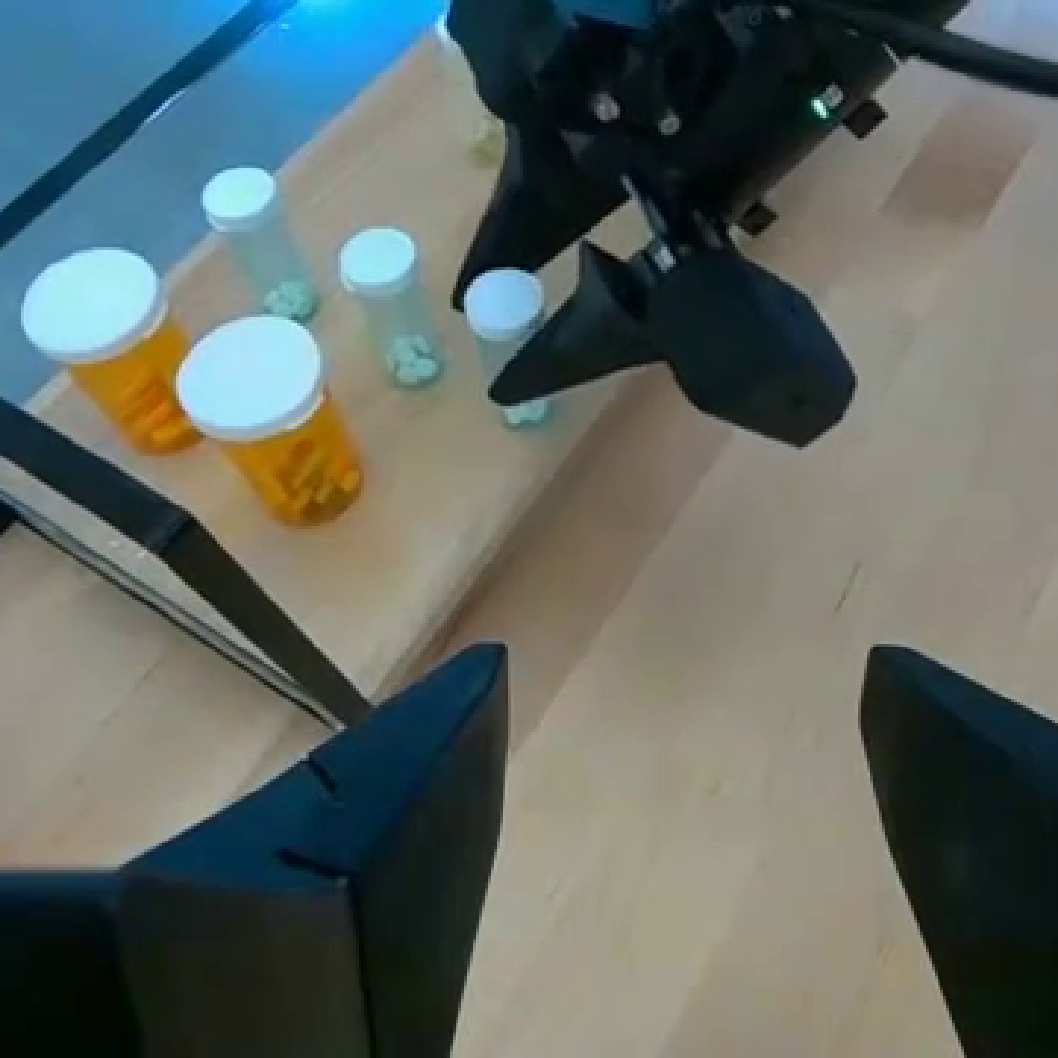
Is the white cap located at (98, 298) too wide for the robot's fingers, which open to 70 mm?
No.
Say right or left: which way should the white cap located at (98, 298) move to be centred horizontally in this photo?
Right.
